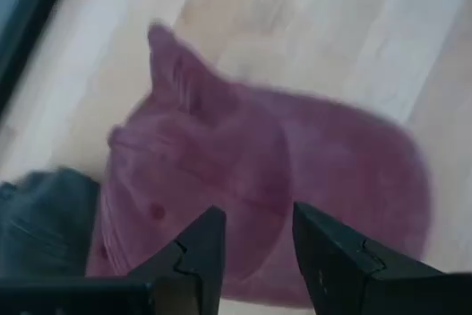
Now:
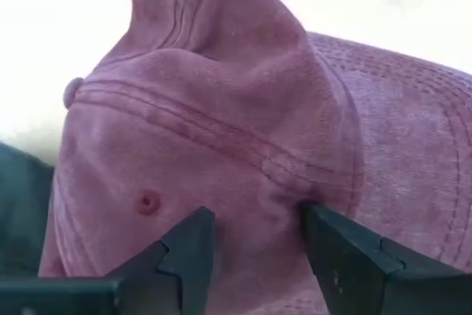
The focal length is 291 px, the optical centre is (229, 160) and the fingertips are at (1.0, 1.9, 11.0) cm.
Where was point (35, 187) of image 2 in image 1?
[88, 195]
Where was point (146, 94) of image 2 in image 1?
[159, 142]
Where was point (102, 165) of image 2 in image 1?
[132, 186]
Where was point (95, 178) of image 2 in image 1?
[127, 194]
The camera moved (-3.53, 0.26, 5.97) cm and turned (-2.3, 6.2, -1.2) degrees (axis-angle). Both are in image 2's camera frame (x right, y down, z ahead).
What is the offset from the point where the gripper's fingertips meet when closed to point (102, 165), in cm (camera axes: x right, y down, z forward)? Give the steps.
Same point in image 1: (132, 186)
Lens distortion: too large to triangulate
Depth ≈ 10.9 cm
Right of the camera = (x − centre x) × depth ÷ focal length = (102 − 229) × 10.9 ÷ 291 = -4.8 cm
Down from the camera = (y − centre y) × depth ÷ focal length = (165 − 160) × 10.9 ÷ 291 = 0.2 cm
Offset = (right, down, depth) − fingertips = (-4.8, 0.2, 10.9) − (1.0, 1.9, 11.0) = (-5.8, -1.7, -0.1) cm
If I closed now, would that point be between the fingertips? no
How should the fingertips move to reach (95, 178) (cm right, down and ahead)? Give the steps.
Same point in image 1: (127, 194)
Lens distortion: small
Without the rotation = (127, 194) rotated by (2.3, -6.2, 1.2) degrees = (90, 181)
Disparity in x = 90 − 95 = -5 px, too small to triangulate
Depth ≈ 11.1 cm
Right of the camera = (x − centre x) × depth ÷ focal length = (95 − 229) × 11.1 ÷ 291 = -5.1 cm
Down from the camera = (y − centre y) × depth ÷ focal length = (178 − 160) × 11.1 ÷ 291 = 0.7 cm
Offset = (right, down, depth) − fingertips = (-5.1, 0.7, 11.1) − (1.0, 1.9, 11.0) = (-6.1, -1.2, 0.1) cm
If I closed now, would that point be between the fingertips? no
